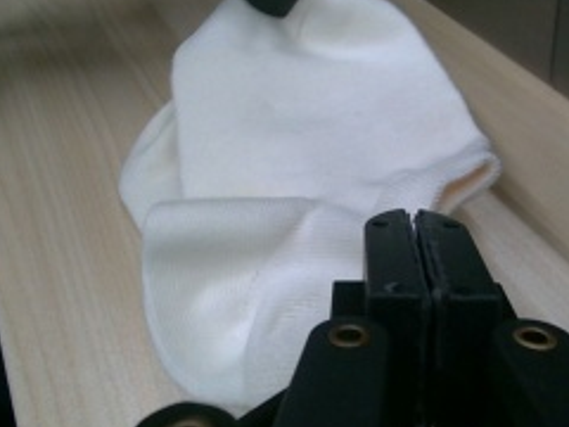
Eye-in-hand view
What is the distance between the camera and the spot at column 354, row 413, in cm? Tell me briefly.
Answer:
The spot at column 354, row 413 appears at a camera distance of 5.5 centimeters.
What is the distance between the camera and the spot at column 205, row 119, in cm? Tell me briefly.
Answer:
The spot at column 205, row 119 appears at a camera distance of 18.0 centimeters.
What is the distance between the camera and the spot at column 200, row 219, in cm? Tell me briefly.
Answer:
The spot at column 200, row 219 appears at a camera distance of 12.6 centimeters.
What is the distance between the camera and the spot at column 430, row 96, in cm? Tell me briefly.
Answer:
The spot at column 430, row 96 appears at a camera distance of 16.2 centimeters.
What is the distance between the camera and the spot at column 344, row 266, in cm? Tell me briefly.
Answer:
The spot at column 344, row 266 appears at a camera distance of 11.5 centimeters.
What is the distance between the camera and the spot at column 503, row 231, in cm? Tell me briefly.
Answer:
The spot at column 503, row 231 appears at a camera distance of 14.6 centimeters.
